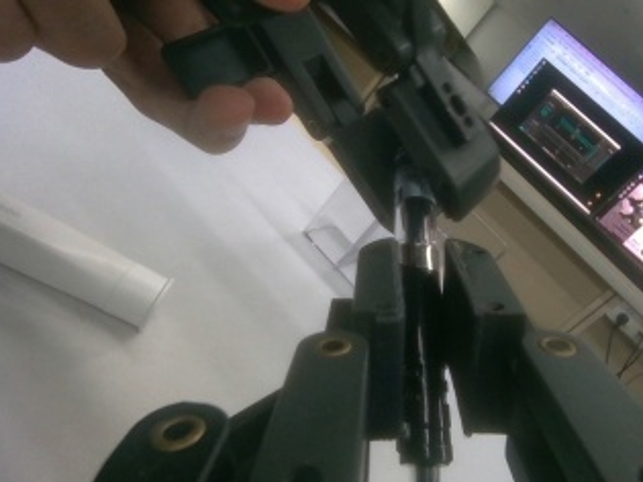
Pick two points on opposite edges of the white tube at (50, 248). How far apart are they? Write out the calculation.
Actual size ~ 2.5 cm
Endpoints: (36, 279), (63, 224)
Size in pixels = sqrt((63 - 36)**2 + (279 - 224)**2) = 61 px
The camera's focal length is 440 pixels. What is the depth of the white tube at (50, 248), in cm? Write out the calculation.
Depth = focal length * actual size / size in pixels = 440 * 2.5 / 61 = 18.0 cm
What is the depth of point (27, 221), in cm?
18.0
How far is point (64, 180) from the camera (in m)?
0.238
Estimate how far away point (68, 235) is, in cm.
18.7
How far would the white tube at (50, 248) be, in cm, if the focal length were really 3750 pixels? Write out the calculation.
Depth = focal length * actual size / size in pixels = 3750 * 2.5 / 61 = 153.7 cm
